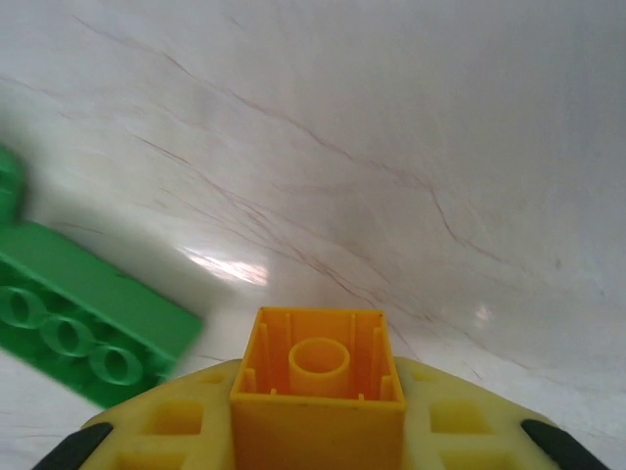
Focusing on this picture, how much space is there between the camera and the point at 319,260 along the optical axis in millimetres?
113

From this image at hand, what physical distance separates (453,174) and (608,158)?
0.119ft

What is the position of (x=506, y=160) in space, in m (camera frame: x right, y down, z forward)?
(0.050, -0.019, 0.096)

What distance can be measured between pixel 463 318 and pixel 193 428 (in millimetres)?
78

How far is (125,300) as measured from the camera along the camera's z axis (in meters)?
0.11

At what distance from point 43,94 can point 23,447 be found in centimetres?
14.4

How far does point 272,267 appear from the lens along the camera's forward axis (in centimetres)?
11.6

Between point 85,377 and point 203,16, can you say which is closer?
point 203,16

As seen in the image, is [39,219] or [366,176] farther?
[39,219]

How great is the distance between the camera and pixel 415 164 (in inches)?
3.95

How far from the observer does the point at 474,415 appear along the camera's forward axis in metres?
0.07

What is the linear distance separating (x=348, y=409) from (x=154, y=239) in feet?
0.27

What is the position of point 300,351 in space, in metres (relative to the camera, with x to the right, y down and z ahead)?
(-0.002, 0.025, 0.084)

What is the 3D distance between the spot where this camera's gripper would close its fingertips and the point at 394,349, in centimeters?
3.5

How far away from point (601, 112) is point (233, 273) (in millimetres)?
105

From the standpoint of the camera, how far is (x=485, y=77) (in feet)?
0.30

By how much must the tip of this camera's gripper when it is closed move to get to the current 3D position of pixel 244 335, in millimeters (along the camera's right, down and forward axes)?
(-22, -3, 32)

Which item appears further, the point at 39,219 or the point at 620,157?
the point at 39,219

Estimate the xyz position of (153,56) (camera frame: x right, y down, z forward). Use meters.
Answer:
(-0.042, -0.049, 0.103)

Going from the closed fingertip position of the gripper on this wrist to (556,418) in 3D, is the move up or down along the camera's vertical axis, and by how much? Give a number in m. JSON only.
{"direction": "down", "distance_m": 0.020}

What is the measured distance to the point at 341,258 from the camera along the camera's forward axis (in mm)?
111

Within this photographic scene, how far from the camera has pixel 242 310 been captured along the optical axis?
122mm

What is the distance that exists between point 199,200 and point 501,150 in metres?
0.08

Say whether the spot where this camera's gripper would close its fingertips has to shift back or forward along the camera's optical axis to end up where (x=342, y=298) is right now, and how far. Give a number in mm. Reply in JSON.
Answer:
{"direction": "forward", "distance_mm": 22}

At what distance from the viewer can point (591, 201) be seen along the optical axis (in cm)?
9.6
